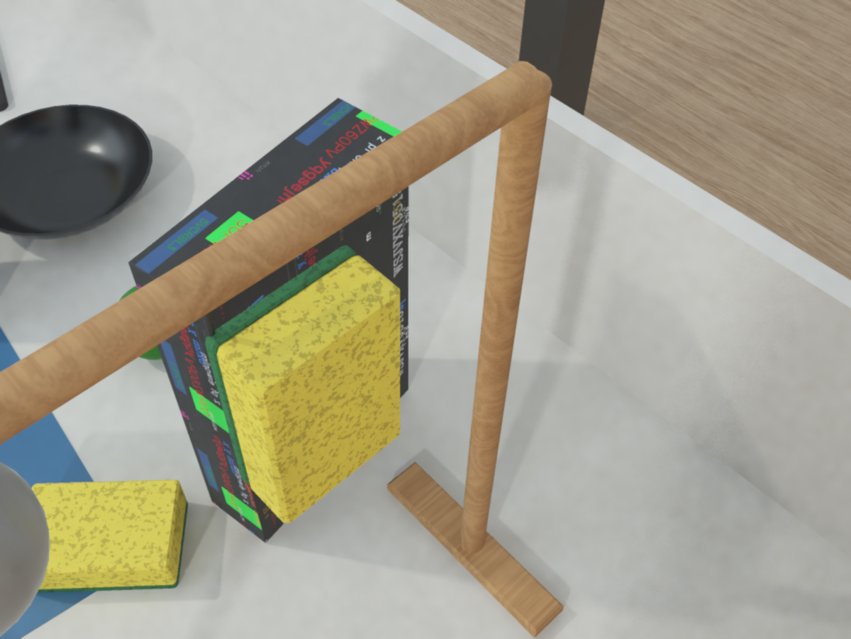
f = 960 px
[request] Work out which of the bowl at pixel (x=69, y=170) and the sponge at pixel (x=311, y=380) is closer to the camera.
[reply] The sponge.
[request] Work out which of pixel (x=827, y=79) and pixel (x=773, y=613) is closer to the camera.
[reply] Pixel (x=773, y=613).
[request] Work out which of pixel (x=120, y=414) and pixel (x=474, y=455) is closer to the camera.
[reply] Pixel (x=474, y=455).
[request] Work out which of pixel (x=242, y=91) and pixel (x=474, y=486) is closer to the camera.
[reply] Pixel (x=474, y=486).
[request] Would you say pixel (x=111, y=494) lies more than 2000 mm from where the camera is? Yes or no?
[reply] No.
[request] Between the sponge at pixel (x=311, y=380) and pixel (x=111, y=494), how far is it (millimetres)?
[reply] Approx. 428 mm.
